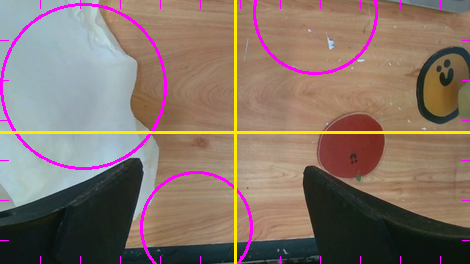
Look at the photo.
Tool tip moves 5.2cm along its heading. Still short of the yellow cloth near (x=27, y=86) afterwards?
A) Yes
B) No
A
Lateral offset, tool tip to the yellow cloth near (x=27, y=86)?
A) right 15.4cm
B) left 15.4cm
B
